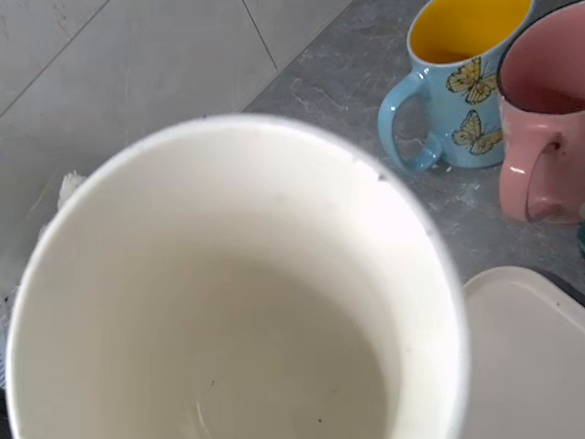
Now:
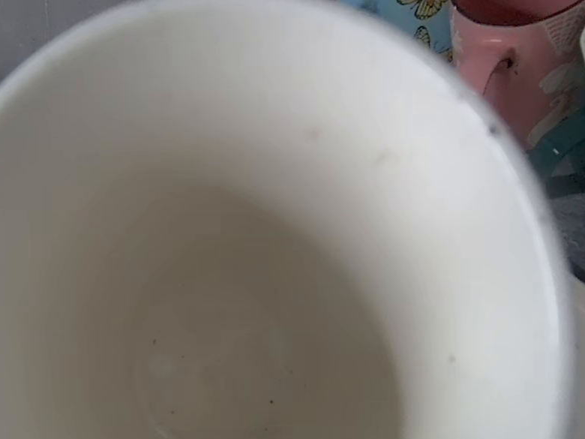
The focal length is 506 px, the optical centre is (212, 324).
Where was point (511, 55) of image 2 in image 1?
[558, 138]
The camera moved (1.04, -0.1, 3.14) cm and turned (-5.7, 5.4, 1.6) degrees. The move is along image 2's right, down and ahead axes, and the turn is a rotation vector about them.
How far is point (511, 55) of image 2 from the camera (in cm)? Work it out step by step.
In image 1: (558, 138)
Lens distortion: small, but non-square pixels can throw off triangulation
Depth by eye: about 28.6 cm
